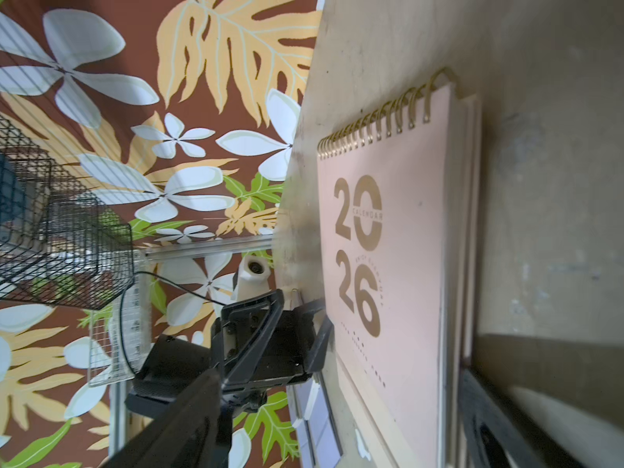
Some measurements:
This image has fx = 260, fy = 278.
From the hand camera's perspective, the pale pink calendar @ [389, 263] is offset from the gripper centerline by 2 cm up.
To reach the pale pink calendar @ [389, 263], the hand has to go right.
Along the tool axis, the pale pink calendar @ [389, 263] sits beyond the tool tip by 4 cm.
